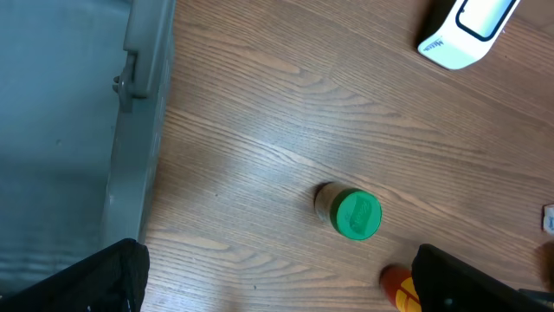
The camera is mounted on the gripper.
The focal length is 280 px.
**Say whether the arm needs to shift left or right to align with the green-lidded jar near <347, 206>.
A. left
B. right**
B

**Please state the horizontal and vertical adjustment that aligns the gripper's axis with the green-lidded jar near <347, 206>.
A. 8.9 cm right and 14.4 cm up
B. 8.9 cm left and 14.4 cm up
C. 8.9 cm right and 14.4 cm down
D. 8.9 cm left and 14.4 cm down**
C

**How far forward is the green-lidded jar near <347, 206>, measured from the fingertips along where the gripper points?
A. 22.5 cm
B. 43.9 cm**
A

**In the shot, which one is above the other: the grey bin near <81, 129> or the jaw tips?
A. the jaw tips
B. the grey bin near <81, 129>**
B

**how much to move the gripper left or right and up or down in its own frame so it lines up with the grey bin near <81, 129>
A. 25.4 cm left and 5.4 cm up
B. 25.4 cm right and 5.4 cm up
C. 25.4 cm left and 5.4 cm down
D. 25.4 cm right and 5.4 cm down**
C

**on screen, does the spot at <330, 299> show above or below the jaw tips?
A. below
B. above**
A

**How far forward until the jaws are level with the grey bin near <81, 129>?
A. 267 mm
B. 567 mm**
A

